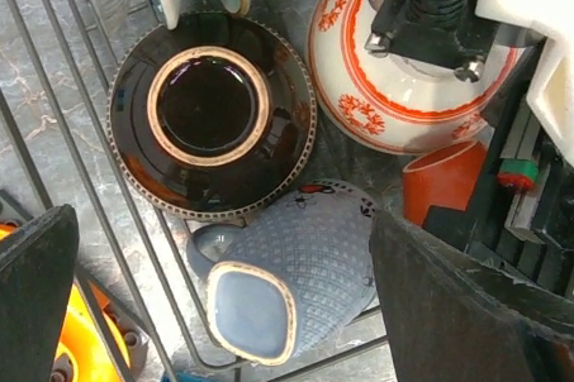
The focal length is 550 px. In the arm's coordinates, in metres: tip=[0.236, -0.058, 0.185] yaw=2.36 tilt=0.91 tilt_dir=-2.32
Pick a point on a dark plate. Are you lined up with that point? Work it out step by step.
Dark plate: at (210, 149)
Spot straight below the gripper: (239, 202)
Error right in the image: about -0.011 m
Error up in the image: about 0.024 m
Image right, in the arm's axes = (cos(yaw), sin(yaw)) = (cos(2.36), sin(2.36)) = (-0.710, 0.704)
Image up, in the arm's axes = (-sin(yaw), cos(yaw)) = (-0.704, -0.710)
Move = error right * image right + error up * image up = -0.011 * (-0.710, 0.704) + 0.024 * (-0.704, -0.710) = (-0.009, -0.025) m
New position = tip + move = (0.236, -0.058) + (-0.009, -0.025) = (0.227, -0.083) m
Distance to move = sqrt((-0.009)^2 + (-0.025)^2) = 0.027 m
Lined up (within 0.02 m)? 0.027 >= 0.02, so no
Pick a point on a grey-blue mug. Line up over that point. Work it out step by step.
Grey-blue mug: at (285, 268)
Spot straight below the gripper: (239, 202)
Error right in the image: about 0.020 m
Error up in the image: about -0.024 m
Image right, in the arm's axes = (cos(yaw), sin(yaw)) = (cos(2.36), sin(2.36)) = (-0.710, 0.704)
Image up, in the arm's axes = (-sin(yaw), cos(yaw)) = (-0.704, -0.710)
Move = error right * image right + error up * image up = 0.020 * (-0.710, 0.704) + (-0.024) * (-0.704, -0.710) = (0.003, 0.031) m
New position = tip + move = (0.236, -0.058) + (0.003, 0.031) = (0.239, -0.027) m
Distance to move = sqrt(0.003^2 + 0.031^2) = 0.031 m
Already lined up (within 0.02 m)? 0.031 >= 0.02, so no
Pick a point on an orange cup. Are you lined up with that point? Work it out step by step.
Orange cup: at (442, 173)
Spot straight below the gripper: (239, 202)
Error right in the image: about 0.093 m
Error up in the image: about 0.013 m
Image right, in the arm's axes = (cos(yaw), sin(yaw)) = (cos(2.36), sin(2.36)) = (-0.710, 0.704)
Image up, in the arm's axes = (-sin(yaw), cos(yaw)) = (-0.704, -0.710)
Move = error right * image right + error up * image up = 0.093 * (-0.710, 0.704) + 0.013 * (-0.704, -0.710) = (-0.075, 0.056) m
New position = tip + move = (0.236, -0.058) + (-0.075, 0.056) = (0.161, -0.002) m
Distance to move = sqrt((-0.075)^2 + 0.056^2) = 0.094 m
Lined up (within 0.02 m)? 0.094 >= 0.02, so no
